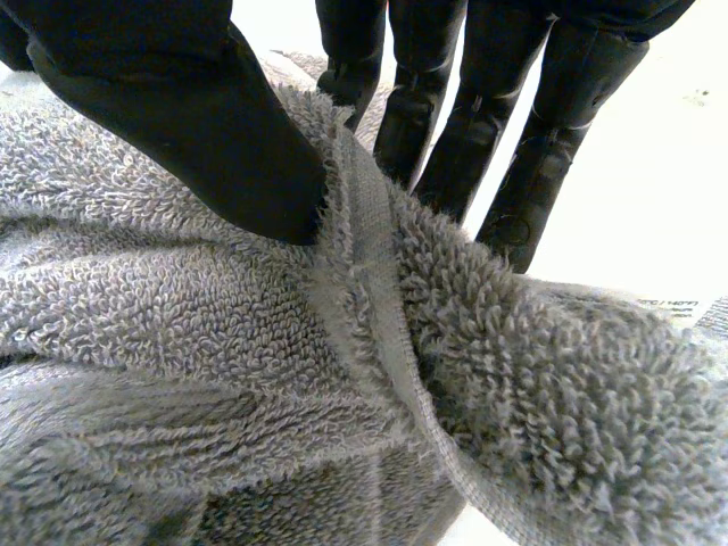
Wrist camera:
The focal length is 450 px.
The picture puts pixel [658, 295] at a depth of 44 centimetres.
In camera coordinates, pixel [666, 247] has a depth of 47 centimetres.
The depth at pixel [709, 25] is 54 centimetres.
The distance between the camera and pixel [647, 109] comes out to 62 centimetres.
